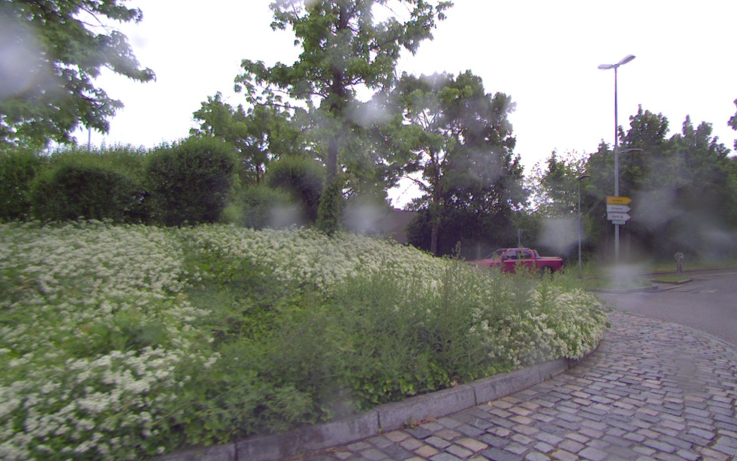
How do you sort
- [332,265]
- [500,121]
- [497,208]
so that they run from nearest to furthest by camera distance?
[332,265]
[500,121]
[497,208]

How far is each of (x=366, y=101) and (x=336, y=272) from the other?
3.21 metres

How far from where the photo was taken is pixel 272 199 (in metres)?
9.89

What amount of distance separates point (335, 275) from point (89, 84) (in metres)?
4.38

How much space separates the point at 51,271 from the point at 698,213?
46.4 meters

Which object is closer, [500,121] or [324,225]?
[324,225]

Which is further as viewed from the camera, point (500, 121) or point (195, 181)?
point (500, 121)

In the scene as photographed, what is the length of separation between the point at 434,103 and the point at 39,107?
21.5 ft

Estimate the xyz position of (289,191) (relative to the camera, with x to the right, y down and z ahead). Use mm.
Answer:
(-1801, -866, 11816)

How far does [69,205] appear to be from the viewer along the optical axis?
327 inches

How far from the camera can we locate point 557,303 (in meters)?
6.78

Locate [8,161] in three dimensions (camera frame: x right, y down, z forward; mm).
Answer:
(-7274, -1344, 10622)

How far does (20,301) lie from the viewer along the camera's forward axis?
15.6 ft

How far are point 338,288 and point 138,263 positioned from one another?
2221 millimetres

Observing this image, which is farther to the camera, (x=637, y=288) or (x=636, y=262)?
(x=636, y=262)

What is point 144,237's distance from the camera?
669 cm

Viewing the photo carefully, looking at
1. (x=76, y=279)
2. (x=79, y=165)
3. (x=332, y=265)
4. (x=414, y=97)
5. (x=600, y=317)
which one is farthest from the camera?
(x=414, y=97)

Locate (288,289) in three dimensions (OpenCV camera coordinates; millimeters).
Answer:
(-943, 669, 6111)

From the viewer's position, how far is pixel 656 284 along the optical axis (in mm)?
22642

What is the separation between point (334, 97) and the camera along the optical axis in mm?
8955

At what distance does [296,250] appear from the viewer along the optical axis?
23.1 feet

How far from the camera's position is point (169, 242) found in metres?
7.07

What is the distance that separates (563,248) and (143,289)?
43743 mm
